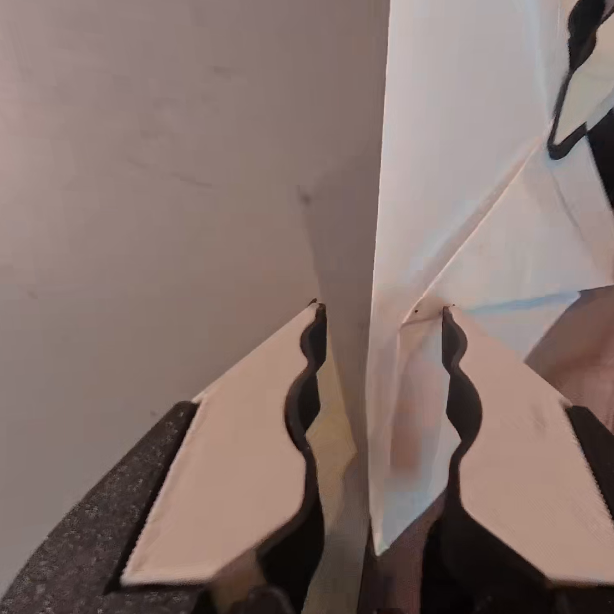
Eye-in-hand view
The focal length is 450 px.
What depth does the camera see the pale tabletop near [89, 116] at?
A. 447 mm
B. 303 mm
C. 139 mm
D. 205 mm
D.

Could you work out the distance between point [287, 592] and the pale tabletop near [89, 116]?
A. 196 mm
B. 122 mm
A.

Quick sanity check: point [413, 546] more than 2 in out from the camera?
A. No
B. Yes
B.

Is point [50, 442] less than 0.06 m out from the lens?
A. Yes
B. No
B.

